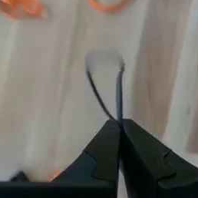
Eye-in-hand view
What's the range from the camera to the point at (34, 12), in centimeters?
26.6

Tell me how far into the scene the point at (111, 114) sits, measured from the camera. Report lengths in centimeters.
26.0

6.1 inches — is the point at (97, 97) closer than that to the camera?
nope

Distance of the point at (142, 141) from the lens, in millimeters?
82

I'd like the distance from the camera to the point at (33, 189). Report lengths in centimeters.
3.5

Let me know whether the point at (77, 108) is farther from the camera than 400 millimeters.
nope

